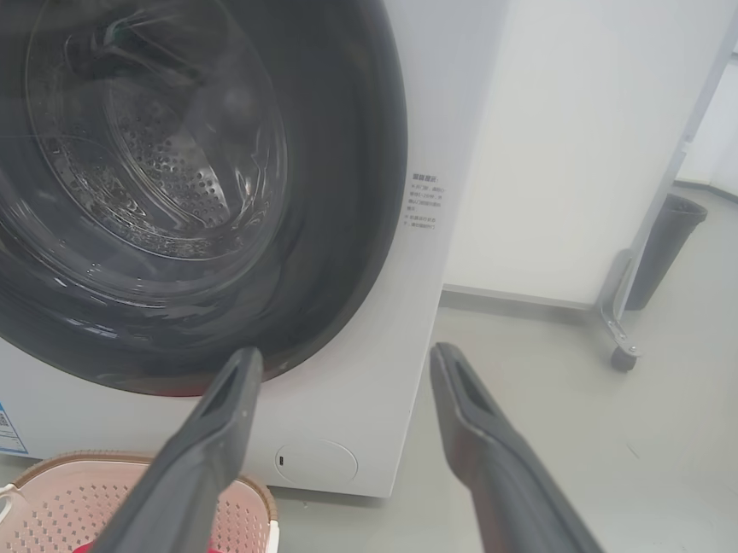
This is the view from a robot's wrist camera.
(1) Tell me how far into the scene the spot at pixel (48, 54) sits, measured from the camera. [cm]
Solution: 33.4 cm
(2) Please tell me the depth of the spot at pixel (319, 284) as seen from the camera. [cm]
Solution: 33.9 cm
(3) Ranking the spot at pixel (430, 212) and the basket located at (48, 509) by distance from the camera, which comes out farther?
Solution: the basket located at (48, 509)
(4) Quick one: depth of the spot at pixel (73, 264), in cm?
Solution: 41.0 cm
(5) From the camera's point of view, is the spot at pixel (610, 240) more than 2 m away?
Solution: no
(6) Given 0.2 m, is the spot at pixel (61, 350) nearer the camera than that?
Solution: no
